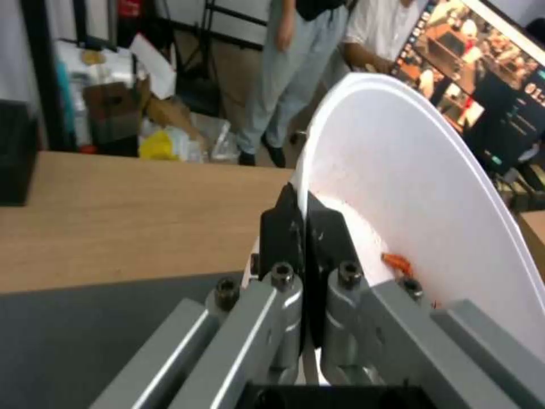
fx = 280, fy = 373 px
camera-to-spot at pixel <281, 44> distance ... 1.41 meters
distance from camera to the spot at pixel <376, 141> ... 0.23 meters
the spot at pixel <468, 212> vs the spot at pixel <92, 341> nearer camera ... the spot at pixel <468, 212>
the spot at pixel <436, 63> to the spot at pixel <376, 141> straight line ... 1.30 meters
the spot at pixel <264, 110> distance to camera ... 1.76 meters
